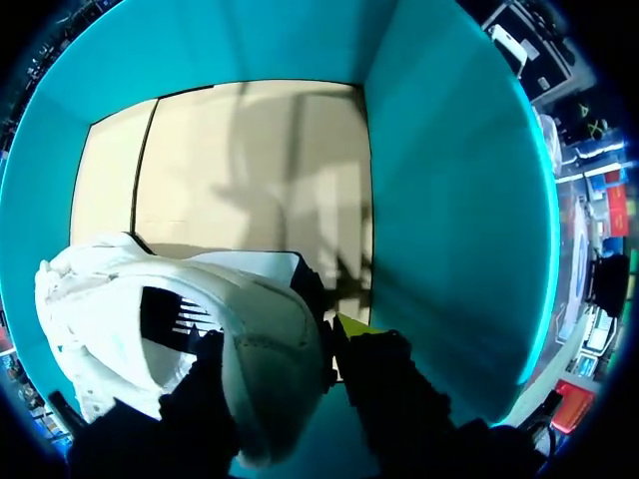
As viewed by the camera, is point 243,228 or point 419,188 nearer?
point 419,188

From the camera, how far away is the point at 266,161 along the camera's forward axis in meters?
0.155

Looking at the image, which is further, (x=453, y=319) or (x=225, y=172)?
(x=225, y=172)

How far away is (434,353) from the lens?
0.251 feet

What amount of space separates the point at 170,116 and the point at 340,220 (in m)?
0.195

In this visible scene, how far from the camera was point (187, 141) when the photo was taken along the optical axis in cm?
14.9

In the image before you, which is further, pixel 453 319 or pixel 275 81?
pixel 275 81

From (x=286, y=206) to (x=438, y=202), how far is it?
0.350ft

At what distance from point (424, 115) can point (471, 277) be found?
3.15 inches

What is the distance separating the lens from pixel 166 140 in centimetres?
14.7

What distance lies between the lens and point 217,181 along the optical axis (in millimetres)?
152

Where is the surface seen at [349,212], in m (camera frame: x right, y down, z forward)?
(0.028, -0.021, 0.160)

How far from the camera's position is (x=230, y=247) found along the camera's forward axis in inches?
5.96

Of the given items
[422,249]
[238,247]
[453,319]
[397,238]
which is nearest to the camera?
[453,319]

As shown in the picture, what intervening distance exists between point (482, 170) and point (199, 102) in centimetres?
22.3

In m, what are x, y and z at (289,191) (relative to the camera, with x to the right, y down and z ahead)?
(-0.018, -0.036, 0.156)

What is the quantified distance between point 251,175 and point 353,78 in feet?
0.433

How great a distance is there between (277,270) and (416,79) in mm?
144

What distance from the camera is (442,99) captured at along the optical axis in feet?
0.215

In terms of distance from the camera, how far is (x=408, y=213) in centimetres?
10.9

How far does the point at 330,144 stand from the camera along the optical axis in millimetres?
160

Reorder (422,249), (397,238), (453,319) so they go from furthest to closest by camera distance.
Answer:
1. (397,238)
2. (422,249)
3. (453,319)

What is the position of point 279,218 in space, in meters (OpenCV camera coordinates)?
(-0.025, -0.016, 0.155)
